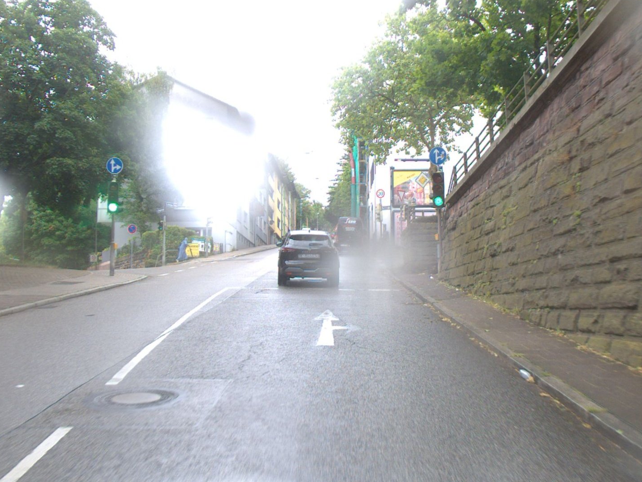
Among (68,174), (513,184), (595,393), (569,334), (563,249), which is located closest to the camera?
(595,393)

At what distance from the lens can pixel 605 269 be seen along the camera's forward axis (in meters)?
9.25

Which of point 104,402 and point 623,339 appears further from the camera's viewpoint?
point 623,339

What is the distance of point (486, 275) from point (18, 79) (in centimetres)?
2214

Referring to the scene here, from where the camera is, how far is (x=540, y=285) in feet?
39.0

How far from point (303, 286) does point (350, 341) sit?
399 inches

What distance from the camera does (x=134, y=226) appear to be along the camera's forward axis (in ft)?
153

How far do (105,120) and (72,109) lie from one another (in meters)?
4.28

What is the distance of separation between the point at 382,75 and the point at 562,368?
2067 centimetres

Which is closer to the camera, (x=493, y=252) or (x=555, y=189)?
(x=555, y=189)

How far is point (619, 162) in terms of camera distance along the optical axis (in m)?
9.43

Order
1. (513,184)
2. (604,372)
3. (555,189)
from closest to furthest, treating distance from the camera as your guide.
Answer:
(604,372), (555,189), (513,184)

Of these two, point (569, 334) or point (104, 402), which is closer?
point (104, 402)

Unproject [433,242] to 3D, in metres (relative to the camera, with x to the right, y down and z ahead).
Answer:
(4.37, 0.07, 28.03)

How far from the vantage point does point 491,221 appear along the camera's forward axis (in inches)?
654

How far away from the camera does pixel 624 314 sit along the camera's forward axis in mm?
8412

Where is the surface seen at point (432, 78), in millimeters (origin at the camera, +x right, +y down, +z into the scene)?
(3077, -4281, 19884)

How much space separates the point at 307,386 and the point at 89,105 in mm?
26697

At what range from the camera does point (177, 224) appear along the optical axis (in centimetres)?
5777

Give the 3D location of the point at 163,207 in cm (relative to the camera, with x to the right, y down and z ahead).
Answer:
(-1207, -248, 5616)

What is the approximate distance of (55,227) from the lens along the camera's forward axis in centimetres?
7494

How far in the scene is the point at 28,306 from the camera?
16.1 metres

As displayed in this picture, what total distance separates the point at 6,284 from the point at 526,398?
721 inches
